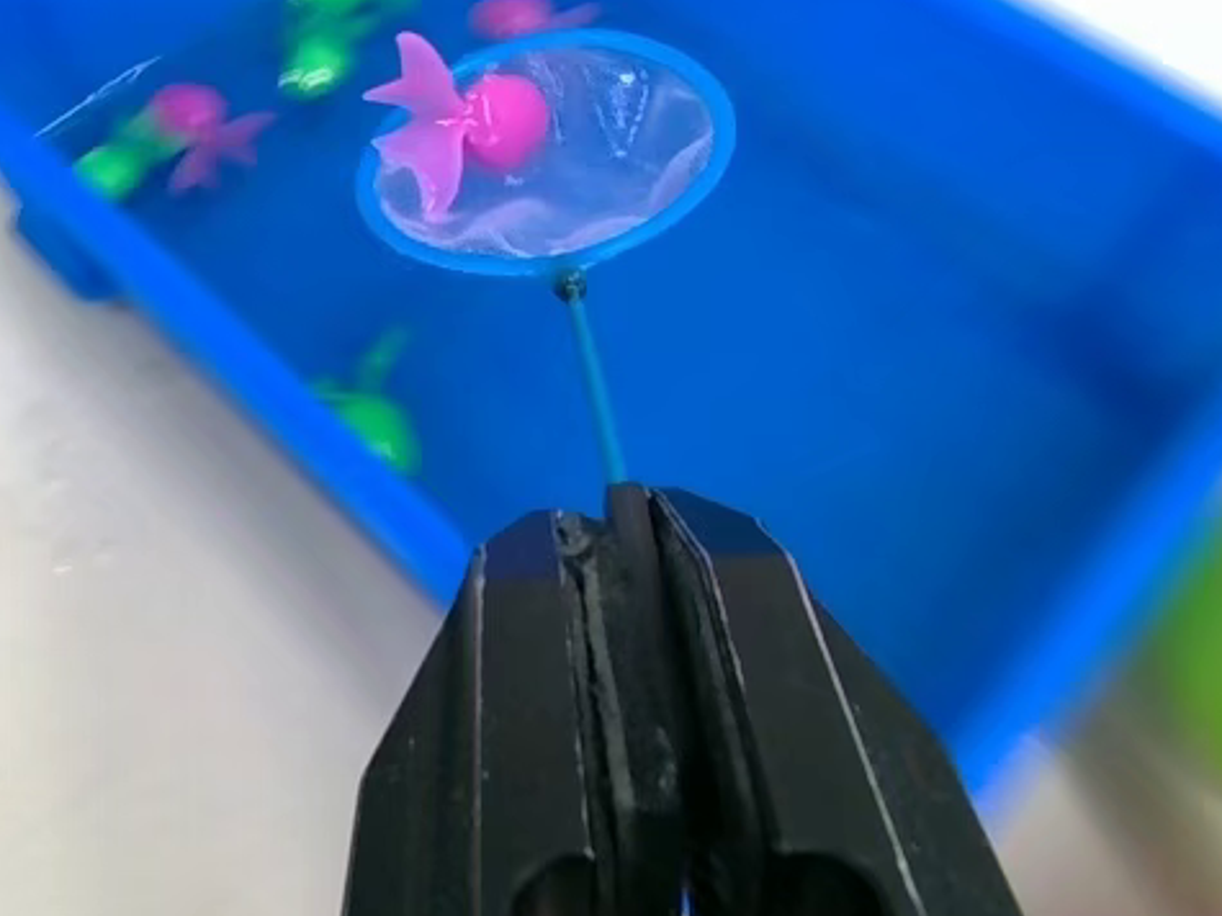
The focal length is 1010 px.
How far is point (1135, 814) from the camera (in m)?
0.212
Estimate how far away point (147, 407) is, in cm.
28.1
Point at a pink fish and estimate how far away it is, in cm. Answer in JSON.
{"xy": [497, 122], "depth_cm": 20.4}
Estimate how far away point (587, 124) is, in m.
0.198
